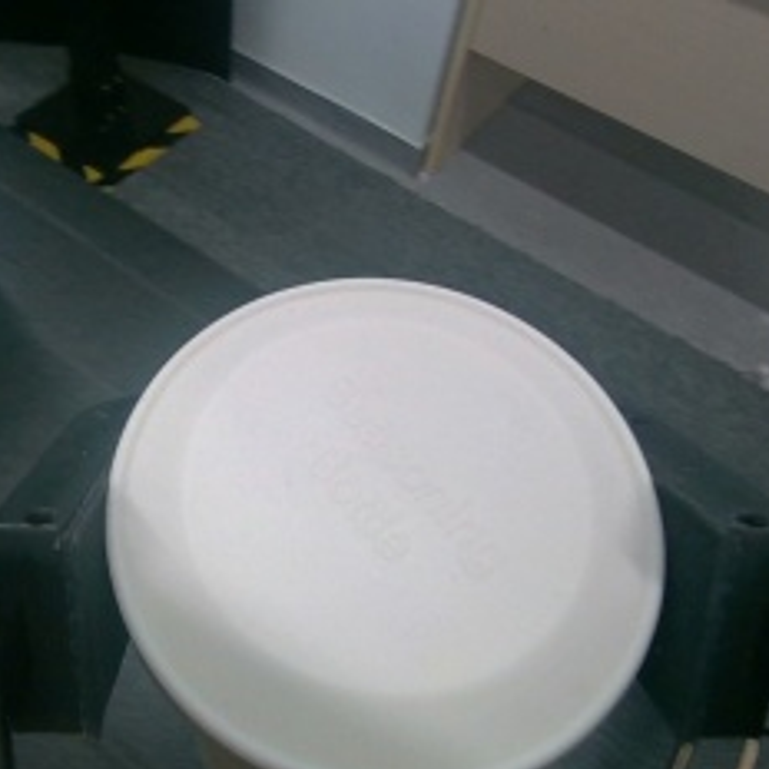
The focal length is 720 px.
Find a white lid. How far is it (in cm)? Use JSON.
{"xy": [386, 528], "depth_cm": 8.6}
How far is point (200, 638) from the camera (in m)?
0.079
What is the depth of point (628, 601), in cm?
8.1
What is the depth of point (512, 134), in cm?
200.2
